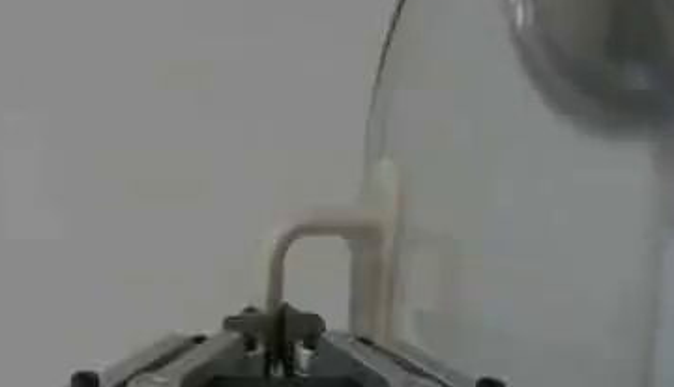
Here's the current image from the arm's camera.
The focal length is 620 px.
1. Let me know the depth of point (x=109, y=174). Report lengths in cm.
55.3 cm
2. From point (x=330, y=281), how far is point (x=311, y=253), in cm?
3.2 cm
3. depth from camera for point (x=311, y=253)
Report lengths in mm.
581 mm
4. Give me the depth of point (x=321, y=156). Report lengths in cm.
56.2 cm
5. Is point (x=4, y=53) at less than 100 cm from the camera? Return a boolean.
true
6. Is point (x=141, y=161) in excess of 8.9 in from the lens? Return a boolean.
true
